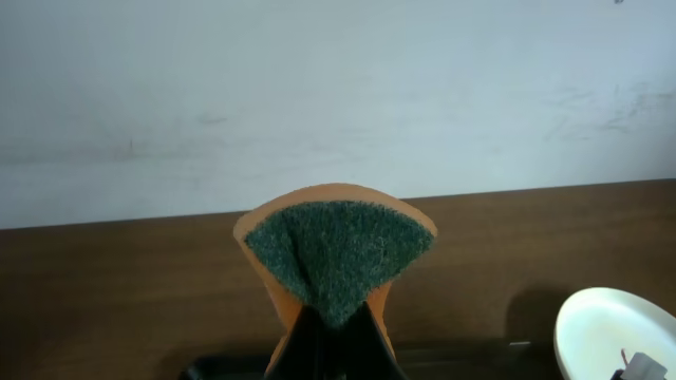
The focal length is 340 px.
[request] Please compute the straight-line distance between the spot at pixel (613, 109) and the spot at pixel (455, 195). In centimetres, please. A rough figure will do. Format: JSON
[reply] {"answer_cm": 29}
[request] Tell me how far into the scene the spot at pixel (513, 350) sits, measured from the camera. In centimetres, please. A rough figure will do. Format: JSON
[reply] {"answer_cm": 42}
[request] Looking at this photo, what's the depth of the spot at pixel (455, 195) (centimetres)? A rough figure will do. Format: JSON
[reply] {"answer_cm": 64}
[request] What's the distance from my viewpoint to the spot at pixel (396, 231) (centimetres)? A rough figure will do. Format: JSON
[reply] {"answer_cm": 9}
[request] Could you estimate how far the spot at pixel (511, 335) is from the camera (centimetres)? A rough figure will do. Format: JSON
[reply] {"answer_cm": 44}
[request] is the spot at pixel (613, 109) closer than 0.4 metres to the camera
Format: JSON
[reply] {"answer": false}
